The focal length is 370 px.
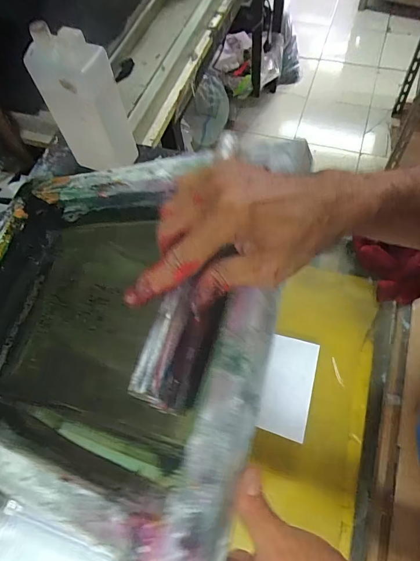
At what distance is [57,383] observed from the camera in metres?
0.379

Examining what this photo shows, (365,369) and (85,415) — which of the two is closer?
(85,415)

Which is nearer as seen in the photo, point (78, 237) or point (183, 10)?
point (78, 237)

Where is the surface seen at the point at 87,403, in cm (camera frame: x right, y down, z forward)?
(-11.5, 11.5, 34.9)

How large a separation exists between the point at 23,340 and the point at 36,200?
22.6 centimetres

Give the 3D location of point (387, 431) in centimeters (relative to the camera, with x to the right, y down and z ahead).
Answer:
(20.8, 17.6, 43.6)

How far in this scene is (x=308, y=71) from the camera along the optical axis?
1769 mm

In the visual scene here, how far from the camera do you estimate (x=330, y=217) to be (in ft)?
0.808

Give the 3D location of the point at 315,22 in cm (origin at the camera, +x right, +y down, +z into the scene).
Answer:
(60.4, -146.8, 212.7)

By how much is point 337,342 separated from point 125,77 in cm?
64.2

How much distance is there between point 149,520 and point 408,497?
1.039 ft

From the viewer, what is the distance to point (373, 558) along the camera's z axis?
15.18 inches

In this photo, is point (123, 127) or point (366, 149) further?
point (366, 149)

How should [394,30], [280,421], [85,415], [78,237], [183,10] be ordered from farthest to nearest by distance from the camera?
[394,30], [183,10], [78,237], [280,421], [85,415]

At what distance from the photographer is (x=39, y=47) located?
451mm

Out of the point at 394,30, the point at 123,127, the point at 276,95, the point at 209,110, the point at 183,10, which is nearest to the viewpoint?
the point at 123,127

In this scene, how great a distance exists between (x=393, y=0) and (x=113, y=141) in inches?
79.60

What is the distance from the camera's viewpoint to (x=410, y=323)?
48.0cm

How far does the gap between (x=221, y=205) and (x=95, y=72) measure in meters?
0.370

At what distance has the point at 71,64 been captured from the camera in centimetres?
45.1

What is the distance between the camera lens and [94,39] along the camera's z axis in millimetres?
674

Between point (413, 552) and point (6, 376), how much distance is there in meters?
0.472

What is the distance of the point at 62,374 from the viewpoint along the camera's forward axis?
38.2 cm
